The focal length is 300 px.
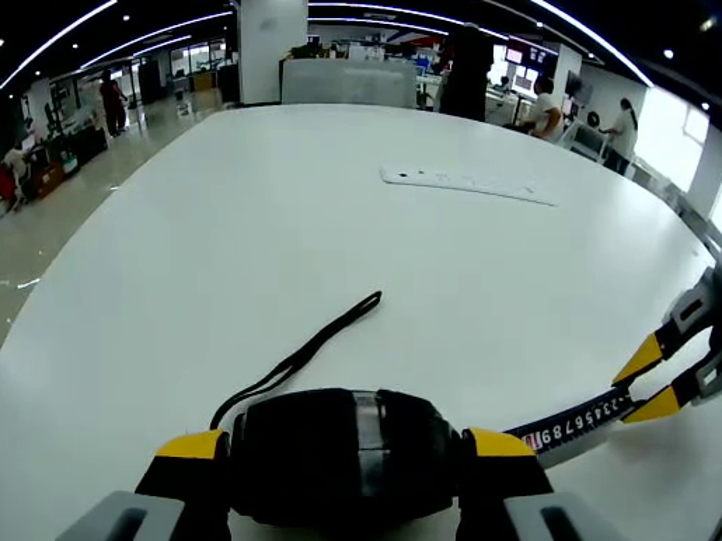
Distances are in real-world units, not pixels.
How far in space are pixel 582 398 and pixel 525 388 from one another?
5.8 cm

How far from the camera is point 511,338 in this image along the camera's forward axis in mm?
213

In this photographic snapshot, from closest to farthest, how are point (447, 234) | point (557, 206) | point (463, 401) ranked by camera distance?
point (463, 401), point (447, 234), point (557, 206)

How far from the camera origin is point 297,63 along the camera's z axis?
2.901 ft

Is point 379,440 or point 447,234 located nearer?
point 379,440

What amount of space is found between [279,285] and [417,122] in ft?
2.20

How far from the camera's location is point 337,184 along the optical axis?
388 millimetres

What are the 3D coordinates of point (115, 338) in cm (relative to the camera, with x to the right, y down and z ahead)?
(-20.6, 5.0, 18.4)

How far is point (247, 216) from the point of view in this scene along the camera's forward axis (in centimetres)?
32.0

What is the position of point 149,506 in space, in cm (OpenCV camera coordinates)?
(-5.4, 5.8, 4.3)

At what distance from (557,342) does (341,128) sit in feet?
1.96

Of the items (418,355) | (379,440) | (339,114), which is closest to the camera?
(379,440)

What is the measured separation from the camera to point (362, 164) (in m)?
0.45

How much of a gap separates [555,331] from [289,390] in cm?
22.5

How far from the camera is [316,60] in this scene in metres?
0.89

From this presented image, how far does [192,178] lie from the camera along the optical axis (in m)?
0.41

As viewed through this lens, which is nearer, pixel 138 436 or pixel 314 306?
pixel 138 436

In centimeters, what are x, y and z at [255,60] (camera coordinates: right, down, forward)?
(-159.4, -338.7, 368.5)

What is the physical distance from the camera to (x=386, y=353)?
198 millimetres

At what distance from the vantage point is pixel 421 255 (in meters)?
0.28

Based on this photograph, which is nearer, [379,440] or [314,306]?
[379,440]

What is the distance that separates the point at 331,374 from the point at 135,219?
35.1cm

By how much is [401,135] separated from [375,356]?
54.4 cm
